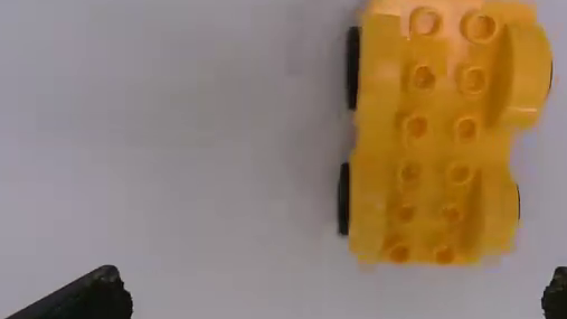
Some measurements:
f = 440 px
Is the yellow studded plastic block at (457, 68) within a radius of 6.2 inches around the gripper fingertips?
Yes.

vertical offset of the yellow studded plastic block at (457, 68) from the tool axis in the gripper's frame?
1.3 inches up.

